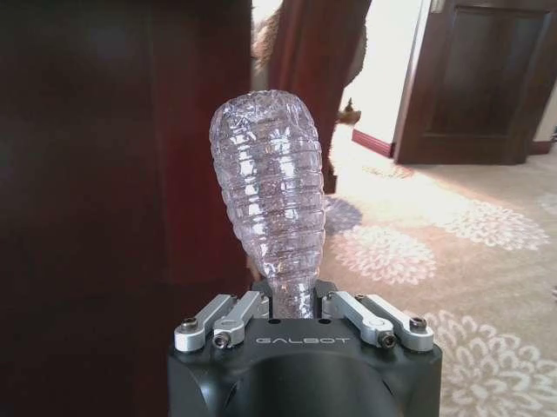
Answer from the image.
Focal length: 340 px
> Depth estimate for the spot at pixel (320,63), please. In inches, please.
12 in.
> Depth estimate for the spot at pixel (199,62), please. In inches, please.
24 in.
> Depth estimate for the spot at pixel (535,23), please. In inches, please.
66 in.
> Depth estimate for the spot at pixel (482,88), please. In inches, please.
70 in.
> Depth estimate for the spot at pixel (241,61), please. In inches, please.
25 in.
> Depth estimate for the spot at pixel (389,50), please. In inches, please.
75 in.
